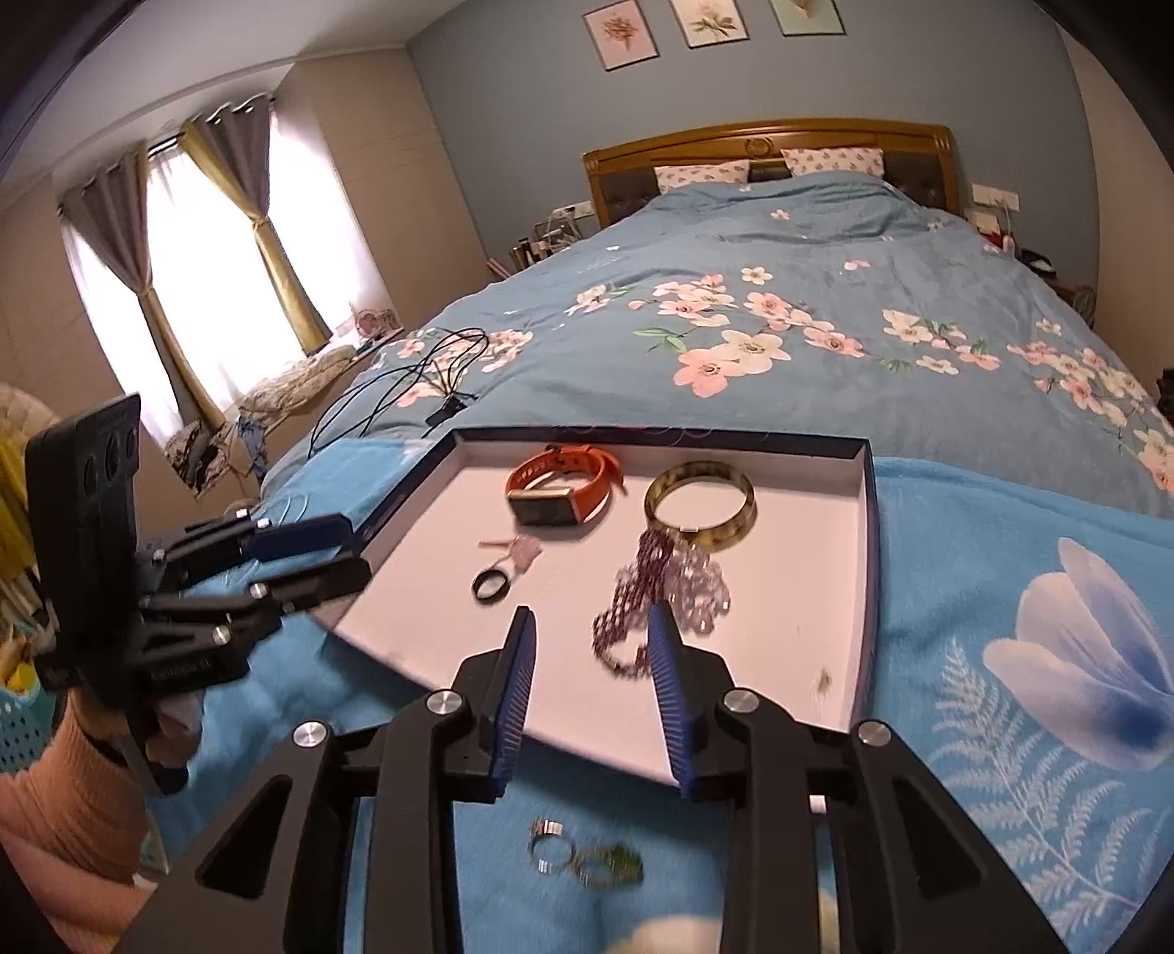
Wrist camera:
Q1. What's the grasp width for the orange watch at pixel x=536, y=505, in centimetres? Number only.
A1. 7.4

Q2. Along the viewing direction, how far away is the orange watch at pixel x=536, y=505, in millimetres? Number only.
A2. 261

